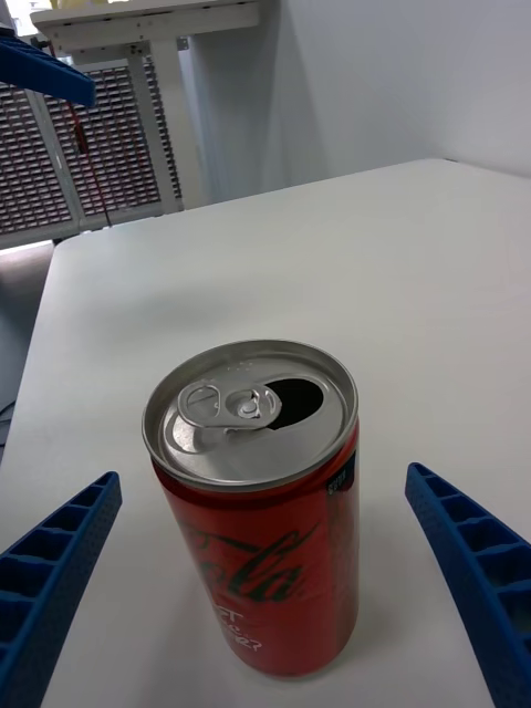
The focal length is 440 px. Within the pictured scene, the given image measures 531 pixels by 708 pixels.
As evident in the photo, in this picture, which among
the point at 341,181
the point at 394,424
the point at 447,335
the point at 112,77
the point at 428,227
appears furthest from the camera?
the point at 112,77

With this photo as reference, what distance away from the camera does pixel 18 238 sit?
3.07m

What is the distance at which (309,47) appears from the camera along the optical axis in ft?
3.35

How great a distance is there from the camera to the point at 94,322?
374mm

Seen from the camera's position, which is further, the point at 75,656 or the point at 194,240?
the point at 194,240

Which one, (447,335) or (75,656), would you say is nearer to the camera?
(75,656)

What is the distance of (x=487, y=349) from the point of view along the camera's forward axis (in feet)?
0.91

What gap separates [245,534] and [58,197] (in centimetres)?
343.5

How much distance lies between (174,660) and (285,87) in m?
1.36

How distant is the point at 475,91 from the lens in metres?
0.62

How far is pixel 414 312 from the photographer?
32.2 cm

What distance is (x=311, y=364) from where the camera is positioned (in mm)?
114

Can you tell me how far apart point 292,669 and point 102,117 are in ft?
11.01

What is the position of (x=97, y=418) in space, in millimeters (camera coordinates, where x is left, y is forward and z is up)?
(101, 268, -38)

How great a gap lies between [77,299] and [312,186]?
0.40m

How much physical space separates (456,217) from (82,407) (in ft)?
1.40

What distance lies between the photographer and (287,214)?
0.55 meters

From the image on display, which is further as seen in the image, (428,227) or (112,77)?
(112,77)

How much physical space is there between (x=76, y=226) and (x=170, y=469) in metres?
3.42

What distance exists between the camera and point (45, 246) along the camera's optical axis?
326.1 centimetres

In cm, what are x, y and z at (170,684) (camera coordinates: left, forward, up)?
(3.1, 14.7, -11.2)

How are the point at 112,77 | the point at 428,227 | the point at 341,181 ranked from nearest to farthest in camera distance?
the point at 428,227
the point at 341,181
the point at 112,77

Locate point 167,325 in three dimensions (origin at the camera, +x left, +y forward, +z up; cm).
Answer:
(7.6, 35.4, 2.5)
